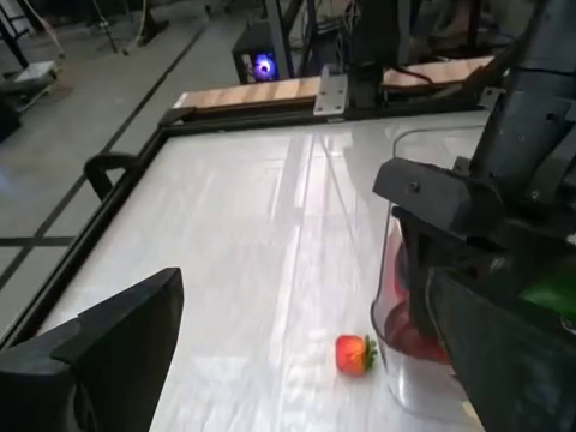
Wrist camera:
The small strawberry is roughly 0.033 m across.
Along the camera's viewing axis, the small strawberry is 0.321 m out.
